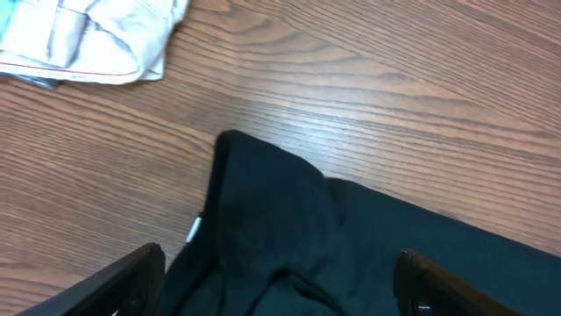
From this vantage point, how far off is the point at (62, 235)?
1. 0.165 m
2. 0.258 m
2.
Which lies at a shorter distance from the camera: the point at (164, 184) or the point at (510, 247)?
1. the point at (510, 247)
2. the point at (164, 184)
2.
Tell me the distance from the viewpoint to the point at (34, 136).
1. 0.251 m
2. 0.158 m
1.
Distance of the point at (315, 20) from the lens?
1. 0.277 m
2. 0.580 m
1.
